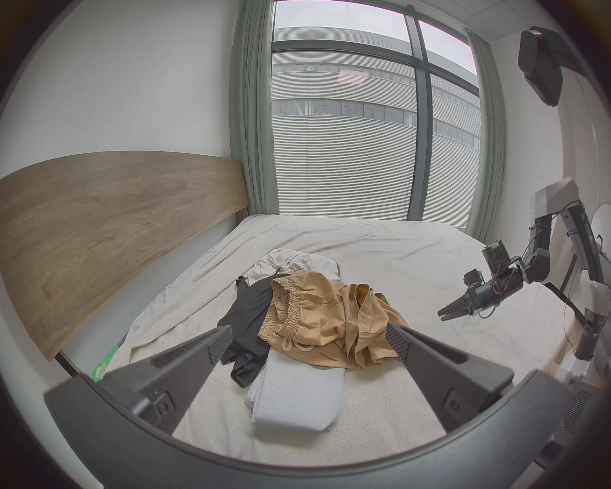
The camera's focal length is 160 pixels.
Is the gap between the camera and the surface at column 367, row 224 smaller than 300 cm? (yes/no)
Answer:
Yes.
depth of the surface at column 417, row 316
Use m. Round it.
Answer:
0.40 m.
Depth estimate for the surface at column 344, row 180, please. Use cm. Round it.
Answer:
140 cm.
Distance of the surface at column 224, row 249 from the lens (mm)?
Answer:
782 mm.
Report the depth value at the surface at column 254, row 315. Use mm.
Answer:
374 mm.
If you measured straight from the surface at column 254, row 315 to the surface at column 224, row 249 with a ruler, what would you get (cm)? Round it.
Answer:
52 cm.
